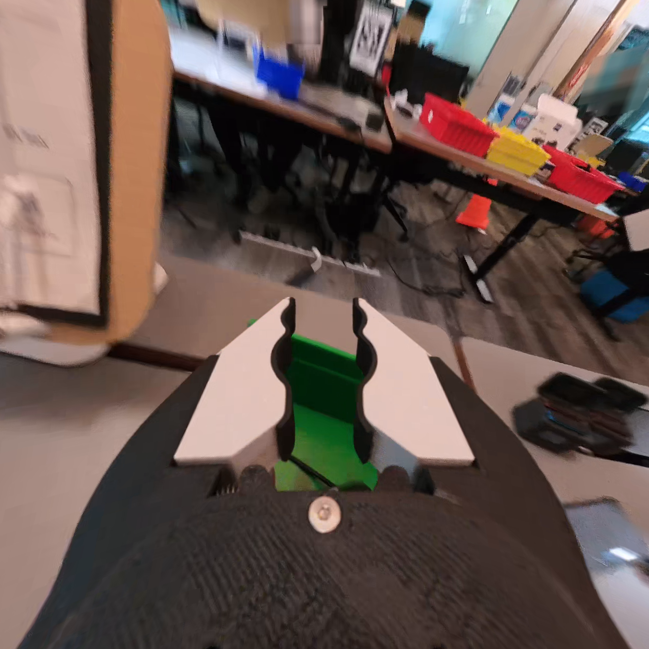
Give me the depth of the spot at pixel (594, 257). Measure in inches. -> 110.8 in
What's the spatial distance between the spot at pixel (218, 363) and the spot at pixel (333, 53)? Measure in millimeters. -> 2056 mm
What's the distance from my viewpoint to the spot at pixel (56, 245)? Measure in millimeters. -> 169 mm
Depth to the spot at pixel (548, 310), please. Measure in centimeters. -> 219.5 cm
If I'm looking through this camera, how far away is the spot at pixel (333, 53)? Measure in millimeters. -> 1494 mm
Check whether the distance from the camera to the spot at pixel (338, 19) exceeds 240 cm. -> no
